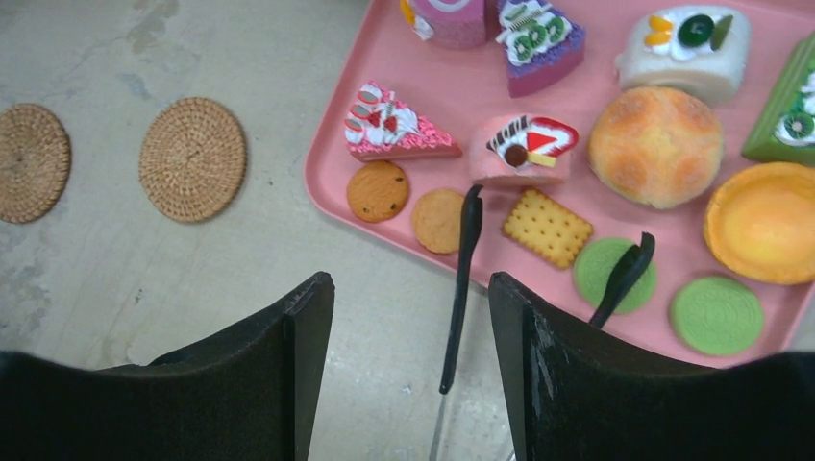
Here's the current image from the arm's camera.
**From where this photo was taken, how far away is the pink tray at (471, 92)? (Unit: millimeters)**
The camera is 278 millimeters from the pink tray at (471, 92).

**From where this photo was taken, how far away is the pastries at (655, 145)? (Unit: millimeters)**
The camera is 215 millimeters from the pastries at (655, 145).

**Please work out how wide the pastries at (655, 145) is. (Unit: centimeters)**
6.6 centimeters

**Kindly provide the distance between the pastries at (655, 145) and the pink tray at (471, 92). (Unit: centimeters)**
Best guess: 11.8 centimeters.

